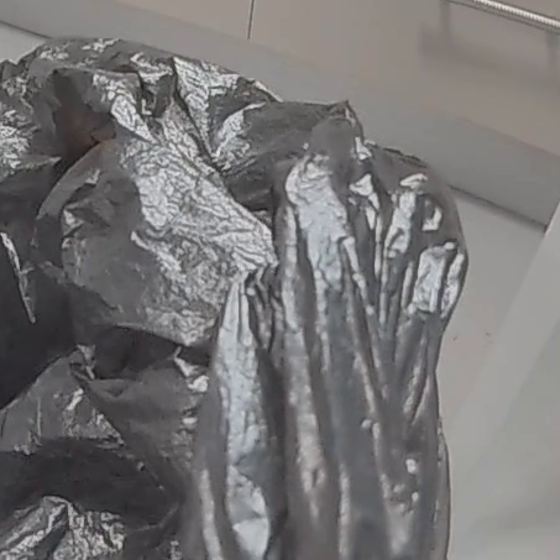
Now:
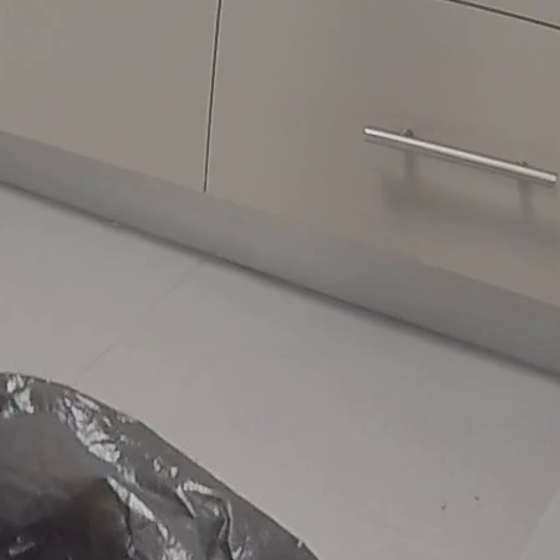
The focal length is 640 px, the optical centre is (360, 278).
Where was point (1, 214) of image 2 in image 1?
hidden
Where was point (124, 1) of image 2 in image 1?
out of view
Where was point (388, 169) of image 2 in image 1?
[424, 20]
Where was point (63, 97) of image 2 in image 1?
out of view
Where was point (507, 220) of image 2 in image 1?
[534, 75]
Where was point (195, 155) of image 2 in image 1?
[242, 3]
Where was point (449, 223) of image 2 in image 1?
[479, 75]
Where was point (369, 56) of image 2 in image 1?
out of view
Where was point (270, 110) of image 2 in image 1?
out of view
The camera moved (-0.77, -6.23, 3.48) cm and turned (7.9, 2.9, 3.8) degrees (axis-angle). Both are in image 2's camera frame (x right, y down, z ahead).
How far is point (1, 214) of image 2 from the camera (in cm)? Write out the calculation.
In image 1: hidden, so can't triangulate
Depth ~ 71.1 cm
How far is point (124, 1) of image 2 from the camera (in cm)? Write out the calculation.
In image 1: out of view, so can't triangulate
Depth ~ 53.0 cm
